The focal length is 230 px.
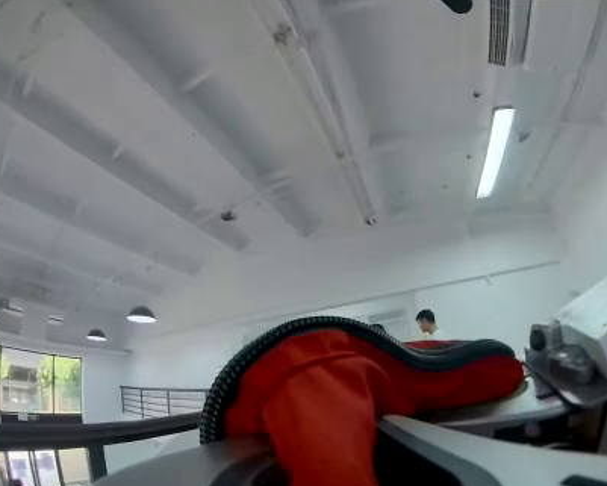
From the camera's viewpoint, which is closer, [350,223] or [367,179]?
[367,179]

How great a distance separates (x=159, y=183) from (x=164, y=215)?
2.295ft

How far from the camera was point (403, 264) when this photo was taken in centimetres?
344.4

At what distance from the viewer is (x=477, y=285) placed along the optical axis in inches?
109.40

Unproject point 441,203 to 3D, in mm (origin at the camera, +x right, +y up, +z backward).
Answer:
(2297, 771, -3528)

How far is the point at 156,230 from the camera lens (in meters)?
4.145

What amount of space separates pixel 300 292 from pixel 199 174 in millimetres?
2473

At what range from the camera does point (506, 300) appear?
2491mm

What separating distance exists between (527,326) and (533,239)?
1.437 m

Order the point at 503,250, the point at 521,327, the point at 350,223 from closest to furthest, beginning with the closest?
1. the point at 521,327
2. the point at 503,250
3. the point at 350,223

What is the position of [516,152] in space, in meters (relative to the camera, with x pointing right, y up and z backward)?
(2.659, 1.383, -2.228)

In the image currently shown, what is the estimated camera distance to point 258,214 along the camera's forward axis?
13.362 ft

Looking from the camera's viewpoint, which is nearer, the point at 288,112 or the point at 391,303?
the point at 288,112

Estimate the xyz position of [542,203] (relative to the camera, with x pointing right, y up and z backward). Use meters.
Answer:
(4.016, 0.972, -2.756)

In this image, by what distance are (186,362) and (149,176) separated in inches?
152.65

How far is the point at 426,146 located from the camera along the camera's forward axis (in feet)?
8.734

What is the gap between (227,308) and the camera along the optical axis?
4564 millimetres

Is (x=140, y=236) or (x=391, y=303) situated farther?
(x=140, y=236)

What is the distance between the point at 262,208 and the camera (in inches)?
153.53

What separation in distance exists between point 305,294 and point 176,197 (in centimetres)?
267.1

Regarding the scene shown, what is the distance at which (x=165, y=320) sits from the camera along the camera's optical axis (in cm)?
525.9

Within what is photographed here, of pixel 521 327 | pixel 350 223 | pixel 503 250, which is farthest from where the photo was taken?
pixel 350 223

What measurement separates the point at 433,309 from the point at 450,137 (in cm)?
241.2
